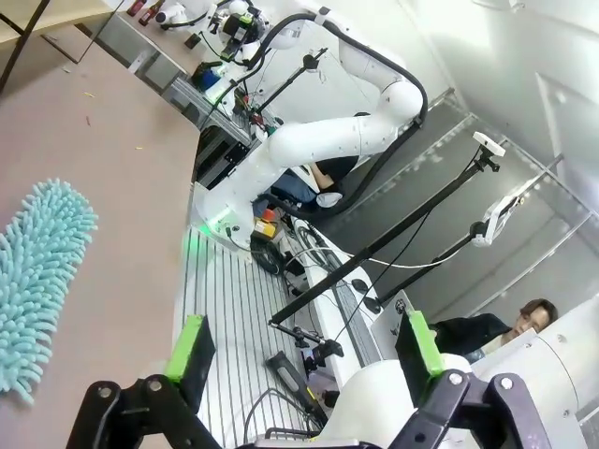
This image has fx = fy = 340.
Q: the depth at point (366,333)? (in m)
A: Roughly 1.122 m
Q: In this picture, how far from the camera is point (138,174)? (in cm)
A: Roughly 62.1 cm
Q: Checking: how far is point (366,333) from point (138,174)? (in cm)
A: Roughly 88.1 cm
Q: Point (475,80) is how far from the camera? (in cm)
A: Roughly 279.0 cm
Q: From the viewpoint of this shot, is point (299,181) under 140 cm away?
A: No
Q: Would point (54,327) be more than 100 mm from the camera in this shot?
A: Yes
